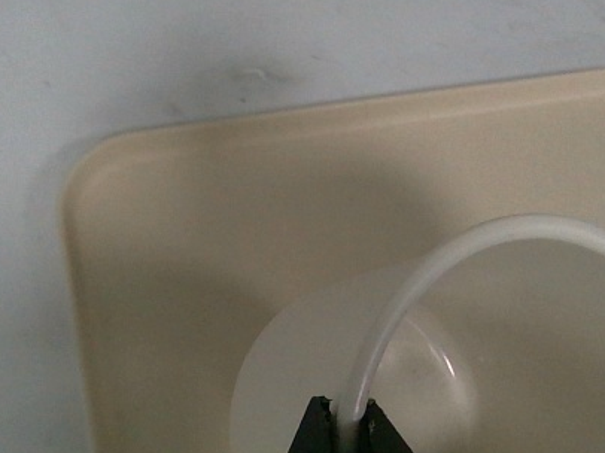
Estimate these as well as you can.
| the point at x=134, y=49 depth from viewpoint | 0.269m |
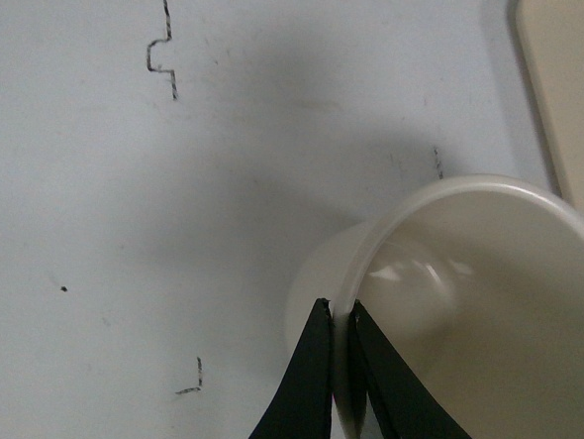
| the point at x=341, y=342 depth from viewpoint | 0.090m |
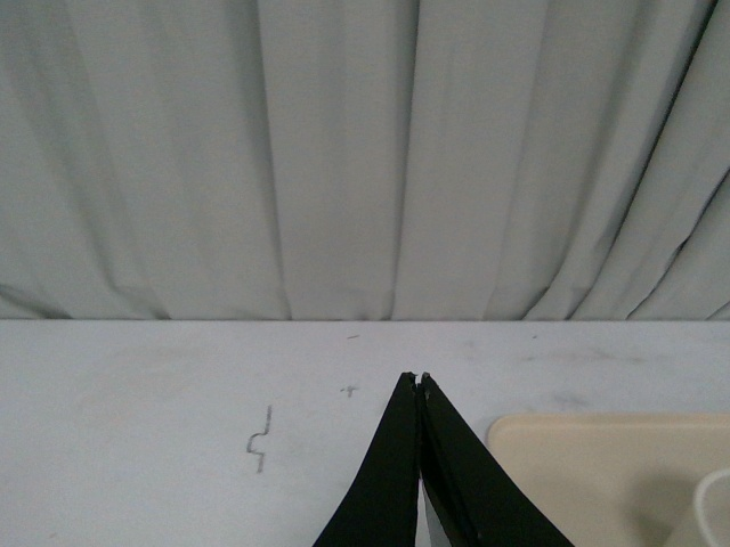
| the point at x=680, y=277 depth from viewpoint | 0.484m |
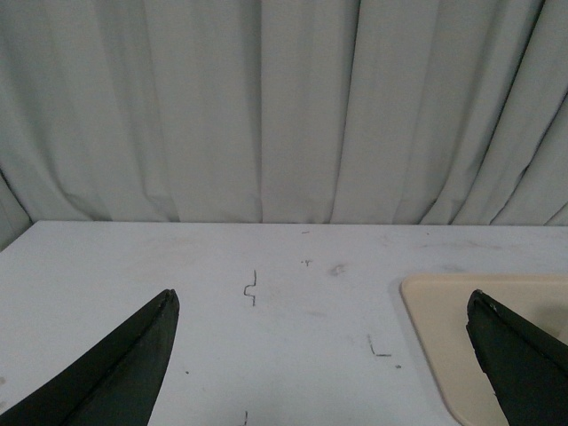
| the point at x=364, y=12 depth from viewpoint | 0.416m |
